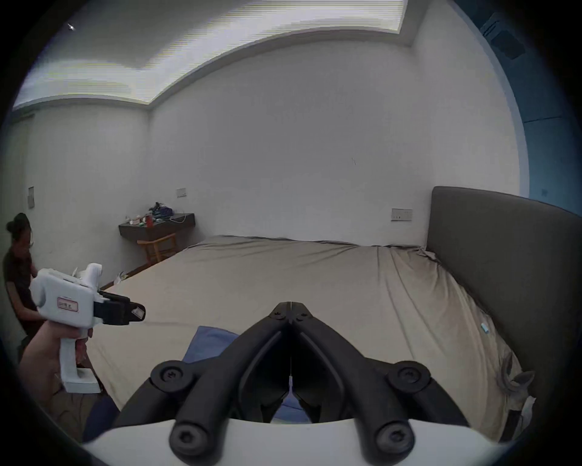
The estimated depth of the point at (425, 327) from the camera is 0.44 m.
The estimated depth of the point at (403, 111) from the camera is 0.91 m.
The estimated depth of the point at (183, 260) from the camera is 1.09 m.
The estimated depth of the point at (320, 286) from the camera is 0.79 m.
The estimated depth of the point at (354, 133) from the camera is 1.09 m.
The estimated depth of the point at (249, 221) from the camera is 1.54 m.
